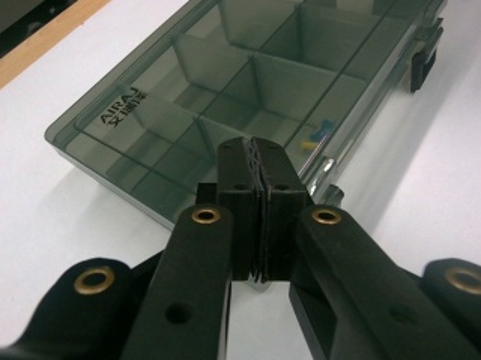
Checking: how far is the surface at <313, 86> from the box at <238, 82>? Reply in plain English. ~3.9 cm
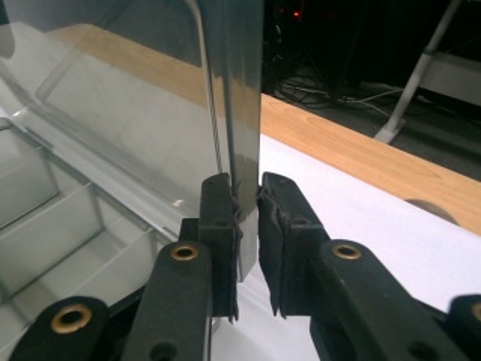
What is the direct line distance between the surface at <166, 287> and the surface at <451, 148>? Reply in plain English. About 178.9 cm, straight-line.
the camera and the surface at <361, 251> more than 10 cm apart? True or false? false
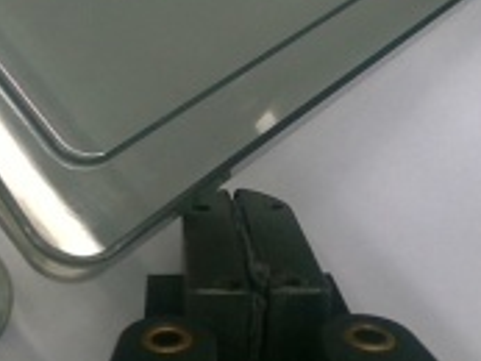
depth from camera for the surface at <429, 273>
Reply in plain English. Looks like 12.5 cm.
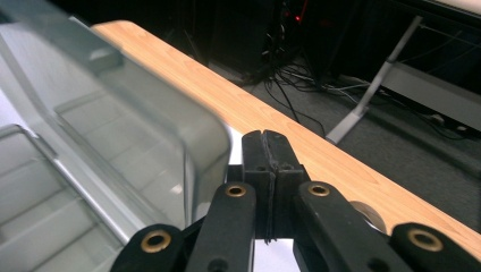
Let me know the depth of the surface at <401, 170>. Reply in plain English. That's 128.3 cm.
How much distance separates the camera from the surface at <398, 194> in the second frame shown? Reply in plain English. About 29.1 cm.
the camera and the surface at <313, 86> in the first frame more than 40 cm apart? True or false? false
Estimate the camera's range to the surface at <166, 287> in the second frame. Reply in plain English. Its depth is about 5.7 cm.
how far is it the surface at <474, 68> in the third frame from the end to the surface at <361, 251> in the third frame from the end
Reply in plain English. Estimated: 154.4 cm.
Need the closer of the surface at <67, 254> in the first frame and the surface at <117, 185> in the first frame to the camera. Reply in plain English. That's the surface at <117, 185> in the first frame.
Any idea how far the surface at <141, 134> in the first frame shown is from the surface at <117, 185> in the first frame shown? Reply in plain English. Close to 3.1 cm.
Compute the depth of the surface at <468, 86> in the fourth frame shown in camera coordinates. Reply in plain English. Roughly 127.4 cm.
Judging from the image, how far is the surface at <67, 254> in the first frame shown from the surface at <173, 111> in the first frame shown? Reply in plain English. 10.1 cm or so.
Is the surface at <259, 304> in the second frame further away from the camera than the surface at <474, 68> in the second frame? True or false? false
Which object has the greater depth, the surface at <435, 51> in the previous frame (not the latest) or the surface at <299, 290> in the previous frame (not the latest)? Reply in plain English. Looks like the surface at <435, 51> in the previous frame (not the latest).
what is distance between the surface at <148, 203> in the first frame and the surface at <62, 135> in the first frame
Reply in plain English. The distance is about 7.2 cm.
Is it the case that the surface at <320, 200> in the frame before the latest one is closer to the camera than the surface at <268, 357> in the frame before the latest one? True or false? false
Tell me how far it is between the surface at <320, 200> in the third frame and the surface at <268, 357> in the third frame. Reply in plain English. Around 5.2 cm, point to point.
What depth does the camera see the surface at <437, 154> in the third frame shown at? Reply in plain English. Roughly 13.5 cm from the viewpoint.
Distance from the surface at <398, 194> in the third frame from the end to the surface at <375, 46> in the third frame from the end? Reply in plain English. The distance is about 165.4 cm.
